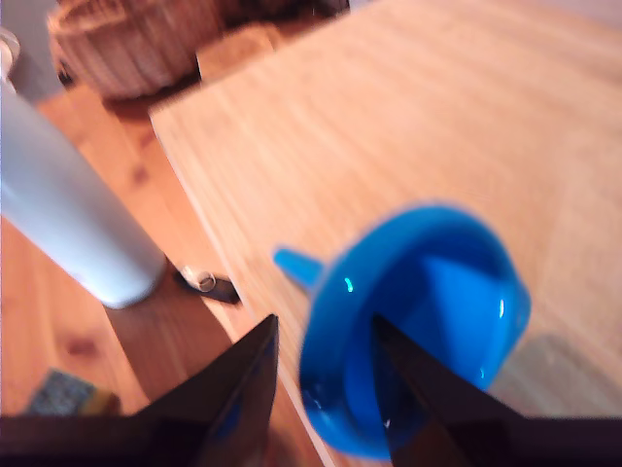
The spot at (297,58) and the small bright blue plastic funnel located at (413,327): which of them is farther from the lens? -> the spot at (297,58)
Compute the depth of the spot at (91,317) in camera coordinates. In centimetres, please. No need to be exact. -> 41 cm
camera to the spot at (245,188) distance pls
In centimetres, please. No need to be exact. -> 26 cm
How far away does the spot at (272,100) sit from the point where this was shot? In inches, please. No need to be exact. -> 12 in
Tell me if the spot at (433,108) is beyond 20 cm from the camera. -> yes
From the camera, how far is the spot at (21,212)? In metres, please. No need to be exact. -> 0.32 m
